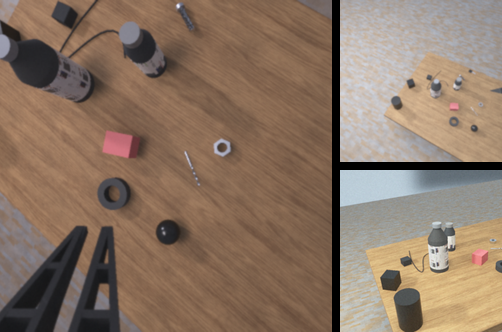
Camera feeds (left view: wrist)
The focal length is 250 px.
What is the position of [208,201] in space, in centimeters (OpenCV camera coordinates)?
(7.4, 6.2, 42.4)

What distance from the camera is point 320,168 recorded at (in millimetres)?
381

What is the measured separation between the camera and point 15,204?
526 mm

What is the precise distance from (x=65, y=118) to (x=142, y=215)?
24.8 cm

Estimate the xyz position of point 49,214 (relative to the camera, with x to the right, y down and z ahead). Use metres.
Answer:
(-0.240, 0.101, 0.505)

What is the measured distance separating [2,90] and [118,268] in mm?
450

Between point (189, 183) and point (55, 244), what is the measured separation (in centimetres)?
30.9

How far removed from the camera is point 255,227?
406 millimetres

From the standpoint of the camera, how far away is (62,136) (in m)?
0.493

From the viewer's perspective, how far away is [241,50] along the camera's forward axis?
0.405m

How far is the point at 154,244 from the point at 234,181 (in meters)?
0.185

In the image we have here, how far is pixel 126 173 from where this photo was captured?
1.511ft

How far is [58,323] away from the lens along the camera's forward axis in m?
1.222

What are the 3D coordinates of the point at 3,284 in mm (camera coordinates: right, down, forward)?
(-864, 630, 1301)

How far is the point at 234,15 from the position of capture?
0.406m

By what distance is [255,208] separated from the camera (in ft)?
1.330

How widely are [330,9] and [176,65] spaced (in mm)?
842
